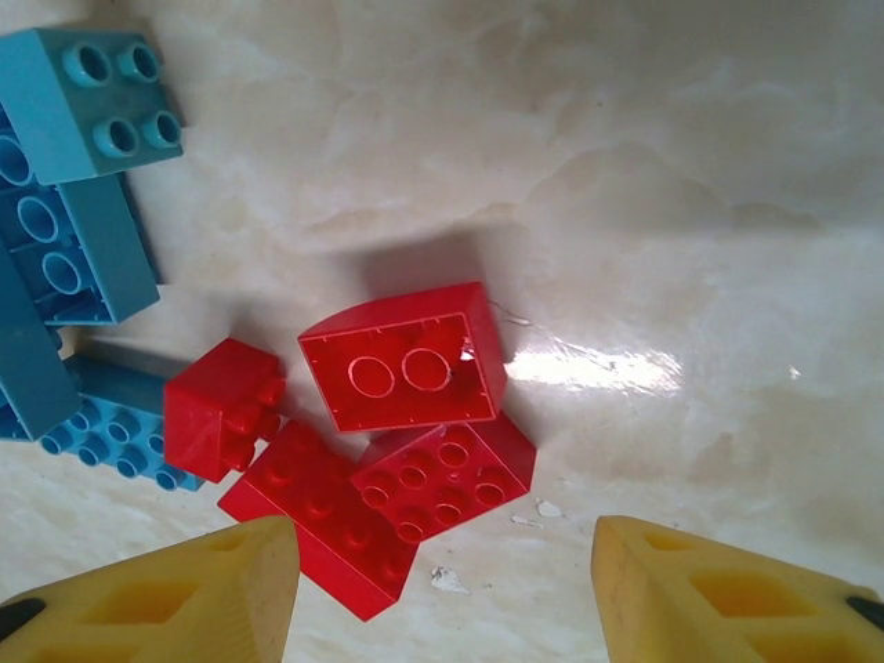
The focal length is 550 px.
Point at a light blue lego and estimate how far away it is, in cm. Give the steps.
Pixel: (84, 102)
Edges: (74, 32), (102, 174)
Size in pixels = sqrt((102 - 74)^2 + (174 - 32)^2) = 145 px
True size ≈ 3.2 cm
Distance = focal length * true size / size in pixels = 550 * 3.2 / 145 = 12.1 cm
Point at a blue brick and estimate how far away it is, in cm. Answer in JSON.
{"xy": [72, 238], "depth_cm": 15.9}
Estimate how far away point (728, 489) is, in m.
0.159
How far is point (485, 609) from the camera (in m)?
0.210
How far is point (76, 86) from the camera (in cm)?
12.3
